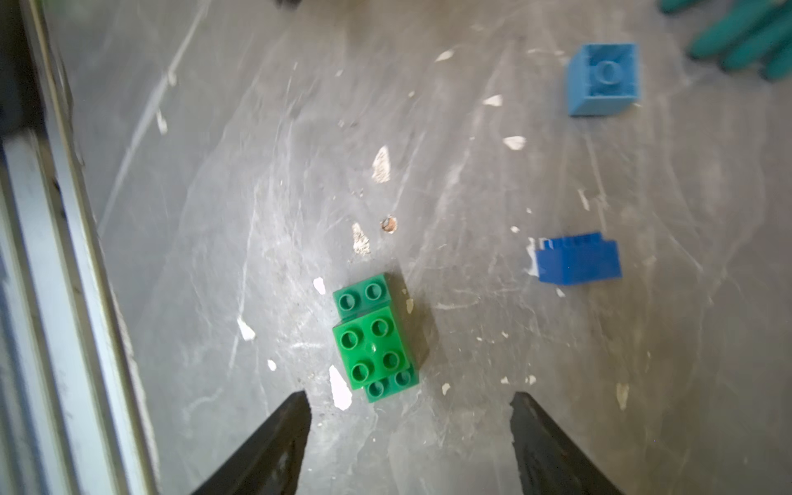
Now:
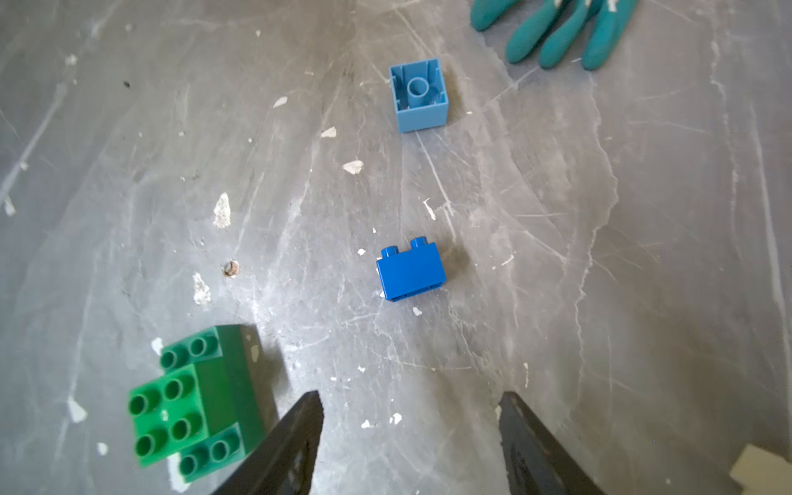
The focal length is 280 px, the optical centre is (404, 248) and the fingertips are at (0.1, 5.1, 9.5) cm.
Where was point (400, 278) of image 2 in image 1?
[584, 270]
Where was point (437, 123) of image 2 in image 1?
[611, 113]
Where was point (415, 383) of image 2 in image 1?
[550, 354]
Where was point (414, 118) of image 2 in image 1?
[599, 106]
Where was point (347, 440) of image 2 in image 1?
[487, 390]
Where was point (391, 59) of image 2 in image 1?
[565, 27]
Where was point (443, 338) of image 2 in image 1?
[580, 320]
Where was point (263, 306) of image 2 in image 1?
[419, 265]
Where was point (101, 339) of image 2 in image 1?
[265, 270]
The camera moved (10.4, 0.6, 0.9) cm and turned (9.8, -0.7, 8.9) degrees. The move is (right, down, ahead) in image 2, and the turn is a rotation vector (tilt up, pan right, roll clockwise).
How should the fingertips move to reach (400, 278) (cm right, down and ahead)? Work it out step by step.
Same point in image 1: (584, 270)
Lens distortion: small
With the camera's turn undone = (584, 270) rotated by (-9.8, 0.7, -8.9) degrees = (598, 290)
Disparity in x = 598 - 400 = 198 px
Pixels from centre = 598 - 404 = 194 px
Depth = (focal length * move right - pixels from centre * move ahead) / disparity = (280 * 10.4 - 194 * 0.9) / 198 = (2912 - 174.6) / 198 = 2737.4 / 198 = 13.8 cm
Right of the camera = (x - centre x) * depth / focal length = (400 - 404) * 13.8 / 280 = -0.2 cm
Down from the camera = (y - centre y) * depth / focal length = (278 - 248) * 13.8 / 280 = 1.5 cm
Offset = (right, down, depth) - fingertips = (-0.2, 1.5, 13.8) - (0.1, 5.1, 9.5) = (-0.3, -3.6, 4.3) cm
Between the fingers? no
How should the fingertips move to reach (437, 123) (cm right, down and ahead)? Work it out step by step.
Same point in image 1: (611, 113)
Lens distortion: small
With the camera's turn undone = (611, 113) rotated by (-9.8, 0.7, -8.9) degrees = (583, 139)
Disparity in x = 583 - 437 = 146 px
Pixels from centre = 583 - 404 = 179 px
Depth = (focal length * move right - pixels from centre * move ahead) / disparity = (280 * 10.4 - 179 * 0.9) / 146 = (2912 - 161.1) / 146 = 2750.9 / 146 = 18.8 cm
Right of the camera: about 2.2 cm
Down from the camera: about -7.9 cm
Offset = (right, down, depth) - fingertips = (2.2, -7.9, 18.8) - (0.1, 5.1, 9.5) = (2.1, -13.0, 9.3) cm
Between the fingers? no
